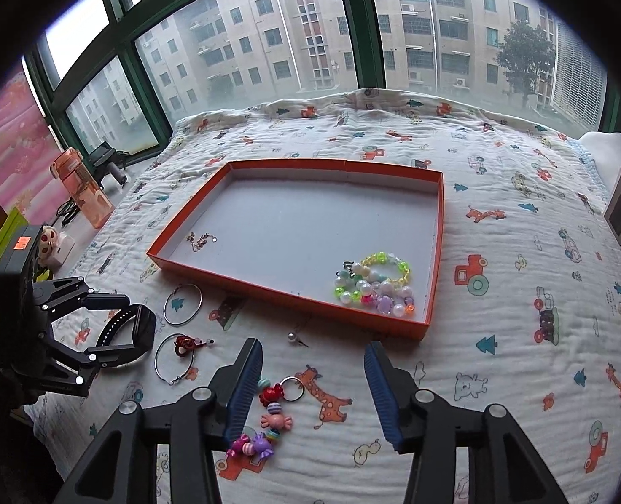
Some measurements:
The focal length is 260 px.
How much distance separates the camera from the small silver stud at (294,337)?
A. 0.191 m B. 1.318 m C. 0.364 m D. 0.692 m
A
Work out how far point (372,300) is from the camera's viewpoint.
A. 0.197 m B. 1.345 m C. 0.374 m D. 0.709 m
A
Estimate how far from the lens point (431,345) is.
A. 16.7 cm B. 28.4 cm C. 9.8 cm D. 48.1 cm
A
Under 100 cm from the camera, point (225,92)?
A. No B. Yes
B
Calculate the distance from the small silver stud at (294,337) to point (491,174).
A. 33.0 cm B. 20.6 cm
A
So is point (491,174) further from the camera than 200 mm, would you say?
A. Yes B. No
A
